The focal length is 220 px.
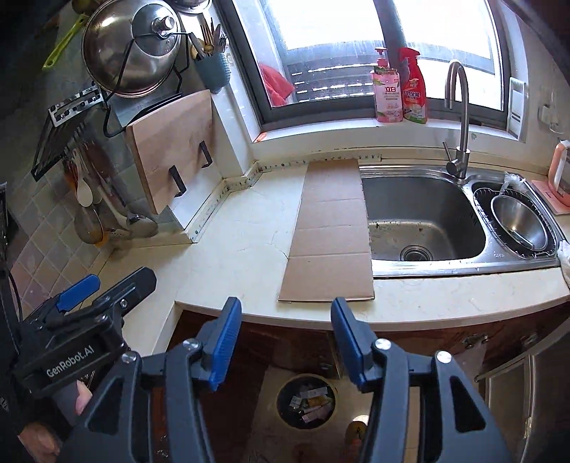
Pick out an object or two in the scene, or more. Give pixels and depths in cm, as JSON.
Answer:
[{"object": "round bin", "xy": [306, 401], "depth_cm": 73.0}]

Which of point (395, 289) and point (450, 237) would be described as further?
point (450, 237)

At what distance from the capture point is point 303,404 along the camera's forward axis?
0.726m

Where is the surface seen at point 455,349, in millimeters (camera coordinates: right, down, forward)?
(429, 266, 375)

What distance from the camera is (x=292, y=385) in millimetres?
751

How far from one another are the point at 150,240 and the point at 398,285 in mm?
709

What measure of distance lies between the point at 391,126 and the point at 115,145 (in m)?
0.793

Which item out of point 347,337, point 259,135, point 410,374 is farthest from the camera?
point 259,135

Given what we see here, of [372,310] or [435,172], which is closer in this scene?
[372,310]

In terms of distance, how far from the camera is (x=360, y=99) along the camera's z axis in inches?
24.93

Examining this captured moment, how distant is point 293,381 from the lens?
0.740 m

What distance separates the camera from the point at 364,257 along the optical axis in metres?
0.383

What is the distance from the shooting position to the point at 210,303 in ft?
1.364

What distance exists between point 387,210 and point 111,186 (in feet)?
2.832

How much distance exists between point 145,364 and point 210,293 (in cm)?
38.5

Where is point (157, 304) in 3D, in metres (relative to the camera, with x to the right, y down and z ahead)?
(-0.314, 0.147, 0.450)

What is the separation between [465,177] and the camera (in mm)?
478

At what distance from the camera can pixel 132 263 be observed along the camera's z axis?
0.609 meters
